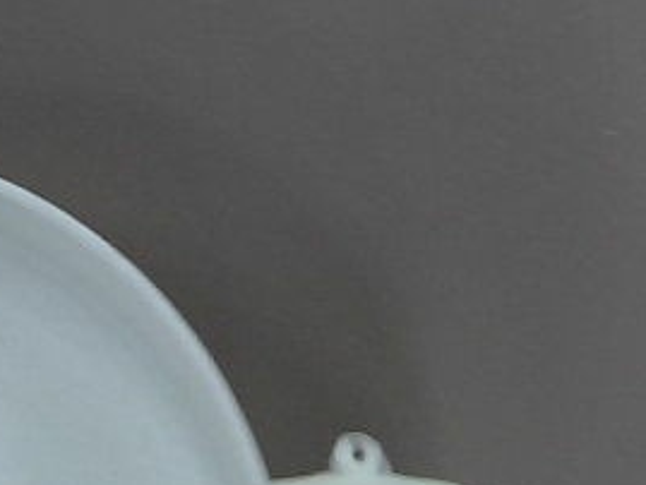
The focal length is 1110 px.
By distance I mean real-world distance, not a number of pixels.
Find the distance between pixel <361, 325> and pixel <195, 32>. 7.9 centimetres
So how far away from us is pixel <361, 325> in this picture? 25.8 centimetres
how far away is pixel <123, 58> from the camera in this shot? 26.1 centimetres
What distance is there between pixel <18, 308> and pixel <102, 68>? 6.0 centimetres
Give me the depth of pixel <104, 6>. 26.1 centimetres
